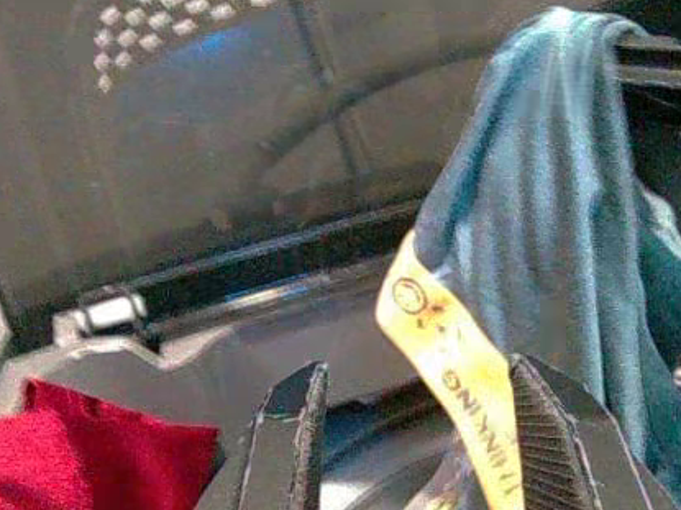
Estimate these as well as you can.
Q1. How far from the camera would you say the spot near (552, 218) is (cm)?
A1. 20.5 cm

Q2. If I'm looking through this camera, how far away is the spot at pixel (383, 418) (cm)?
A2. 43.5 cm

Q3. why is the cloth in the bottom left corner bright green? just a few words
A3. it's not green, it's red

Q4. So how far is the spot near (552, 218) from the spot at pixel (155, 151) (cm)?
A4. 23.3 cm

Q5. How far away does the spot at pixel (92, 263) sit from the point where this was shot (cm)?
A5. 36.7 cm

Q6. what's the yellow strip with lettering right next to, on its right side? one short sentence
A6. the yellow strip is next to the bluish fabric hanging on its right.

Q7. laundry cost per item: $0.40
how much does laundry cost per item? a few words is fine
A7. $0.40 per item

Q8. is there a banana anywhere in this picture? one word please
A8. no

